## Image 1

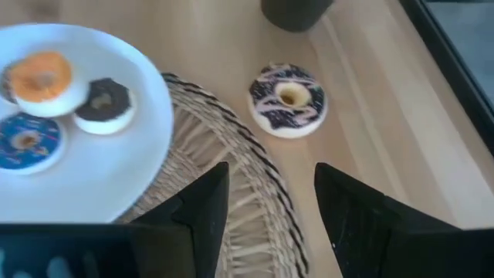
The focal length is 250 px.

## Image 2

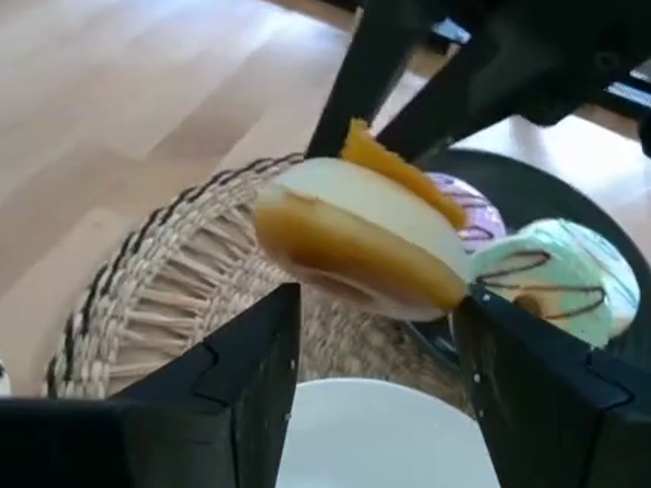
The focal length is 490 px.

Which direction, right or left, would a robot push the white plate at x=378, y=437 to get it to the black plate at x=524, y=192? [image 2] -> right
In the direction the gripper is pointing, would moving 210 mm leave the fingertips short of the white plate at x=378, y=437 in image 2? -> no
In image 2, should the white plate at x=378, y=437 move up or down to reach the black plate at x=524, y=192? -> up
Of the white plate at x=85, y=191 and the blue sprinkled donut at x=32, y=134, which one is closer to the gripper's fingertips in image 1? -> white plate
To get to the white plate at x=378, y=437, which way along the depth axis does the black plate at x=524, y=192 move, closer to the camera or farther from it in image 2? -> closer
